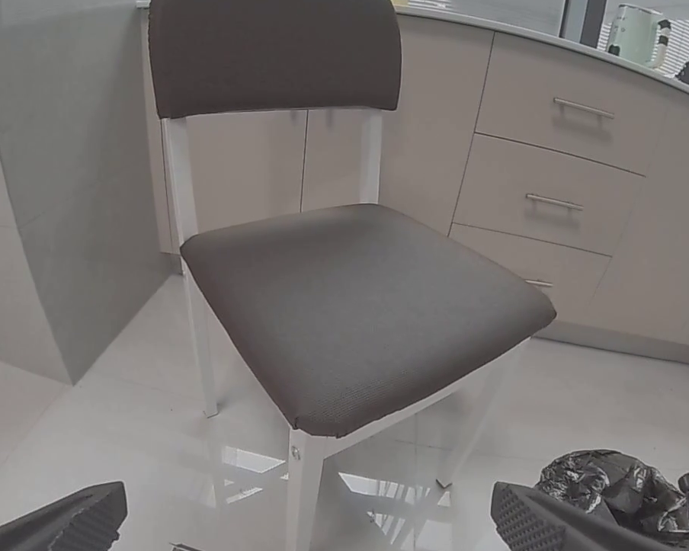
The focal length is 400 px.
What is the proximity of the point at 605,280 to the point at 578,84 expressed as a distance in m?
0.520

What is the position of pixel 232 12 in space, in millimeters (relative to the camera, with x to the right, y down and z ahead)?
(-131, -329, 427)

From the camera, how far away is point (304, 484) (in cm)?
36.2

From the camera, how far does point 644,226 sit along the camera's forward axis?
2.925 feet

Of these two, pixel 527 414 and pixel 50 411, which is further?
pixel 527 414

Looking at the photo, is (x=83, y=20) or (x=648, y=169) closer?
(x=83, y=20)

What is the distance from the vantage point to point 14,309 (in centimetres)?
64.0

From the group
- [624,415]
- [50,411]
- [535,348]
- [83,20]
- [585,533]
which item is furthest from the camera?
[535,348]

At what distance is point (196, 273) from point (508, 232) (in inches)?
30.62

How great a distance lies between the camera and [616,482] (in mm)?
461

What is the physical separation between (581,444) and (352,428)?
0.824m

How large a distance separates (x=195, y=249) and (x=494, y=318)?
1.236 ft

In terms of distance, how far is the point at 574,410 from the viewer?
3.039ft

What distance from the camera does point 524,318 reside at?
43.4cm

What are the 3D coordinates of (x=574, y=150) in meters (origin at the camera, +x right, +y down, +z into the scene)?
(0.531, -0.289, 0.831)

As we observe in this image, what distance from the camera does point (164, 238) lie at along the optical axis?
3.531ft

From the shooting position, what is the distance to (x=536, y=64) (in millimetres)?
751

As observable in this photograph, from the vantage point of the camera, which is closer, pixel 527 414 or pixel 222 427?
pixel 222 427

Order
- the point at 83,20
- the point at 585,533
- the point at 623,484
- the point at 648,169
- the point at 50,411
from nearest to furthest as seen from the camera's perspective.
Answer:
the point at 585,533 → the point at 623,484 → the point at 83,20 → the point at 50,411 → the point at 648,169

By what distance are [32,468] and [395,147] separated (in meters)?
1.023

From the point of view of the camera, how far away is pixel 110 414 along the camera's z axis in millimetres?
715

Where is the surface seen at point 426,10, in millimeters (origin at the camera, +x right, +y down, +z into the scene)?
(176, -540, 721)

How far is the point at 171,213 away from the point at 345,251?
72.6 centimetres
